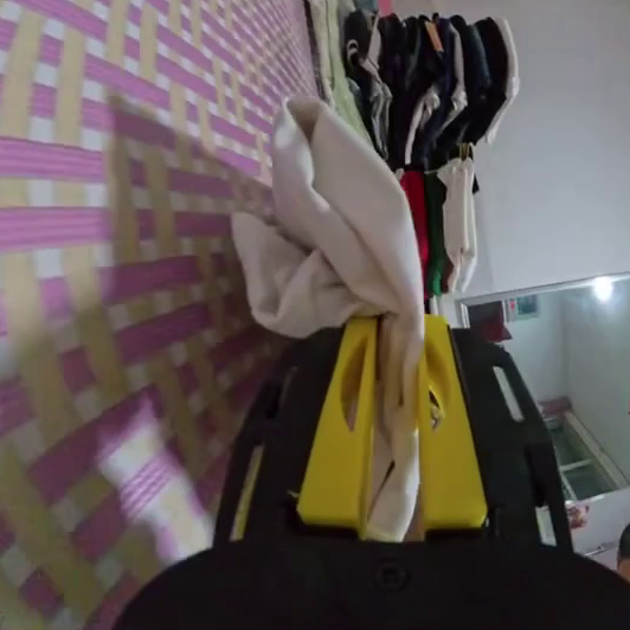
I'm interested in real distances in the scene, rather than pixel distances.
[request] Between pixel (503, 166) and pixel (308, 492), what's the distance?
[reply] 222 centimetres
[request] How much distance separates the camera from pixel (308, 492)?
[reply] 7 centimetres
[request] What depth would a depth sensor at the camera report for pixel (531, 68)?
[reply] 150 centimetres
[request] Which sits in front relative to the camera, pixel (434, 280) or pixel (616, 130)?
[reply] pixel (434, 280)
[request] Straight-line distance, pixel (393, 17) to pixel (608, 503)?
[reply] 359 centimetres
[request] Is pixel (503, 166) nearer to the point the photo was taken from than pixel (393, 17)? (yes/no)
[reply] no
